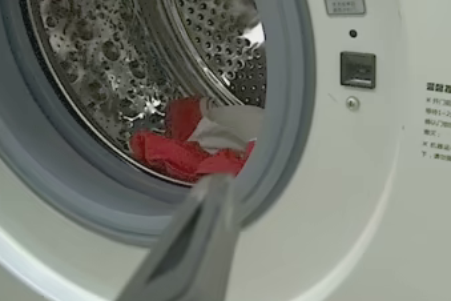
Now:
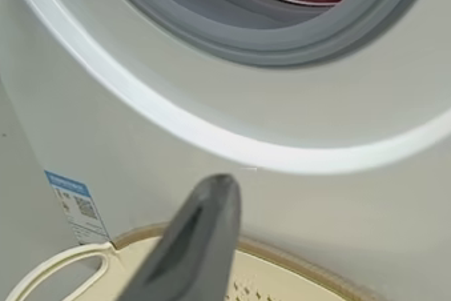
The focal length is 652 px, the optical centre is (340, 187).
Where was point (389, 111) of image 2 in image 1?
[252, 292]
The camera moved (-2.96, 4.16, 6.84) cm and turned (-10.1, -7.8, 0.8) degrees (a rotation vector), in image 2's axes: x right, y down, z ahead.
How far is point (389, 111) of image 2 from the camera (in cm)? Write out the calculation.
Match in image 1: (252, 292)
Lens distortion: small
Corrected for the turn = (252, 292) rotated by (10.1, 7.8, -0.8) degrees = (343, 176)
Disparity in y = 176 - 111 = 65 px
Pixels from centre = 176 - 187 = -11 px
Depth = (focal length · move down - pixels from centre · move ahead) / disparity = (652 · 4.16 - (-11) · 6.84) / 65 = (2712.32 - (-75.24)) / 65 = 2787.56 / 65 = 42.9 cm
